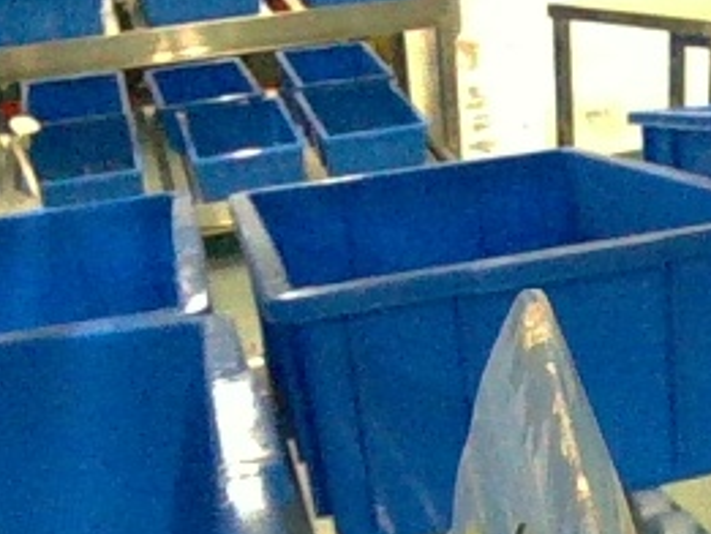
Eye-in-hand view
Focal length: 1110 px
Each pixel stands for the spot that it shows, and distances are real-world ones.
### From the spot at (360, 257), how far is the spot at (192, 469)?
They're about 43.2 centimetres apart.

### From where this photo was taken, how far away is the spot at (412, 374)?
The camera is 63.6 centimetres from the spot at (412, 374).

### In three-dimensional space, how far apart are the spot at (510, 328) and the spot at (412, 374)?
I'd say 48.6 centimetres.

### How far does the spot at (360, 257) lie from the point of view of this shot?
Its depth is about 100.2 centimetres.

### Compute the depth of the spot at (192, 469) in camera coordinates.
It's about 59.7 centimetres away.

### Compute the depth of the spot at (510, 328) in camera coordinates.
Roughly 15.3 centimetres.

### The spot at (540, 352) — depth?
It's about 13.5 centimetres away.

